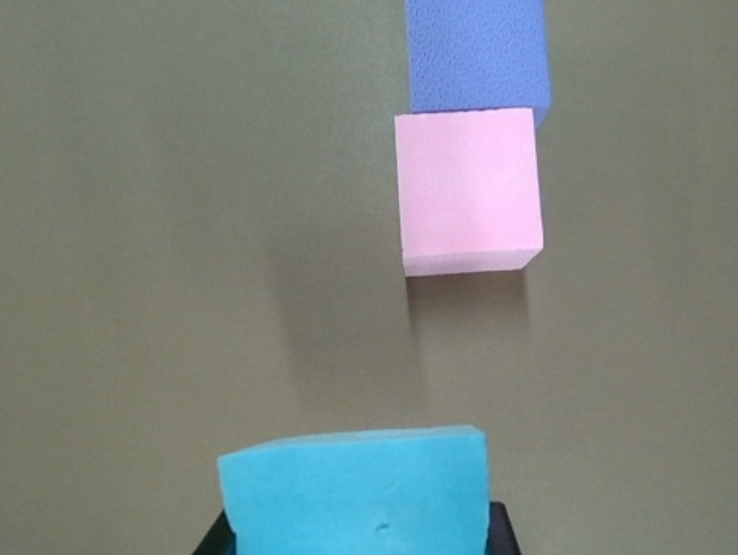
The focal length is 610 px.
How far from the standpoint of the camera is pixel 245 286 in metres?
0.324

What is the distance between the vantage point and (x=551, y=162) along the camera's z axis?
316 mm

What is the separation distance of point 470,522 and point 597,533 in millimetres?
199

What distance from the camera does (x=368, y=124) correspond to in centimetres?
32.9

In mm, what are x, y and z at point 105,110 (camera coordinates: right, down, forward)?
(-142, -90, 344)

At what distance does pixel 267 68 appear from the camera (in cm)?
33.8

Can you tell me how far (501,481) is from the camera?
0.976 feet

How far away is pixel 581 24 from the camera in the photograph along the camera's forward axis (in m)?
0.324

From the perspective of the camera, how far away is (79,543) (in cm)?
31.5

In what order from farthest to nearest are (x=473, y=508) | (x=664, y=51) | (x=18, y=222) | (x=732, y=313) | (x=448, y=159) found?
(x=18, y=222)
(x=664, y=51)
(x=732, y=313)
(x=448, y=159)
(x=473, y=508)

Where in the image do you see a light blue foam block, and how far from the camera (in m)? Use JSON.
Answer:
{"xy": [357, 546], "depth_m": 0.131}

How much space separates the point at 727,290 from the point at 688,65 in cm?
11.9

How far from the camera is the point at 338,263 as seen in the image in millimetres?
321

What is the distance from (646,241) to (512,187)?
3.84 inches

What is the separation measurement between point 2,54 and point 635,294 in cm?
36.5

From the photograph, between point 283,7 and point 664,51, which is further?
point 283,7

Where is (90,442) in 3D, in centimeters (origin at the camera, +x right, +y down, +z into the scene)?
(-14.6, 8.7, 32.1)

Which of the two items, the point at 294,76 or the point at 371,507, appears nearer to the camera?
the point at 371,507
